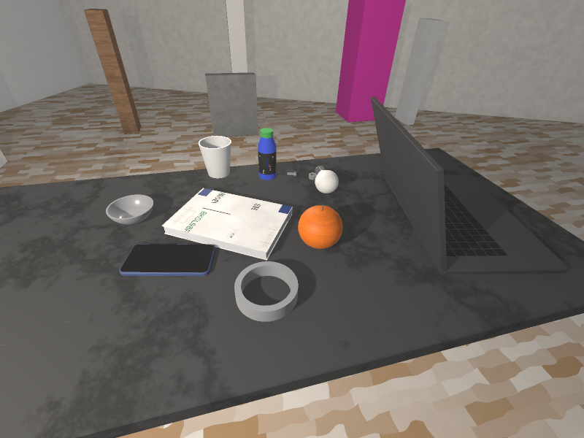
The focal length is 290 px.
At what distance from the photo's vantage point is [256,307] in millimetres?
405

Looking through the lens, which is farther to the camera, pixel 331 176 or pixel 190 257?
pixel 331 176

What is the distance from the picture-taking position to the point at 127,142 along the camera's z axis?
2.402m

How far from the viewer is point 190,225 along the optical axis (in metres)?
0.549

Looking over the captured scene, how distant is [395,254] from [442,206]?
0.498 feet

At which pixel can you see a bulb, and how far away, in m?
(325, 180), 0.653 m

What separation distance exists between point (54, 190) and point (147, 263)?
375mm

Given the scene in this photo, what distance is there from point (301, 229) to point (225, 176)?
0.316 m

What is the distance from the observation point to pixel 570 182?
209.5cm

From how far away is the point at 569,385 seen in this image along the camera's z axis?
97.5 centimetres

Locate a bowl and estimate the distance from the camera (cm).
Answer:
(130, 209), 60.7 cm

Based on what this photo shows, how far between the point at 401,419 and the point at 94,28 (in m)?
2.866

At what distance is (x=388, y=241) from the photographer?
0.559 metres

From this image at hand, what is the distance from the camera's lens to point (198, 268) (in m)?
0.481

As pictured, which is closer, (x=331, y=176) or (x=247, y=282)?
(x=247, y=282)

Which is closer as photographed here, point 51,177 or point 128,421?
point 128,421

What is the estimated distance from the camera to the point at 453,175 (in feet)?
2.474

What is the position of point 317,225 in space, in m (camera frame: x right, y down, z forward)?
(0.044, 0.012, 0.492)

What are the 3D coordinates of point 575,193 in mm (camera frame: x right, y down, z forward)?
(1908, -169, 1968)

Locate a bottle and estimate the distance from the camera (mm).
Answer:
(267, 155), 690 mm
